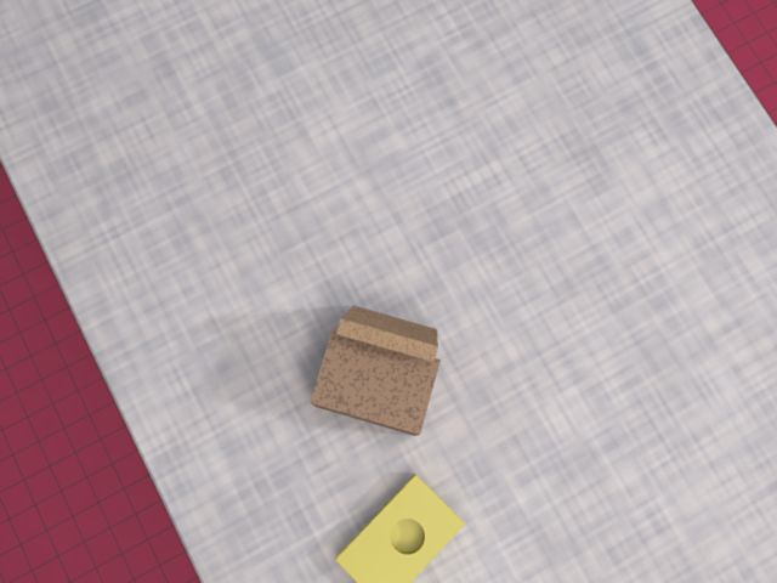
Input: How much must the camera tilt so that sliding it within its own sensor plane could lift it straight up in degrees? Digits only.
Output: 79
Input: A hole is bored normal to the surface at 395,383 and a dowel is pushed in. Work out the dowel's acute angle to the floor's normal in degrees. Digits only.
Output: 0
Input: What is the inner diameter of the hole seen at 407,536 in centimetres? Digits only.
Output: 2
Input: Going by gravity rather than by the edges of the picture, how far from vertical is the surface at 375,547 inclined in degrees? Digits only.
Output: 90
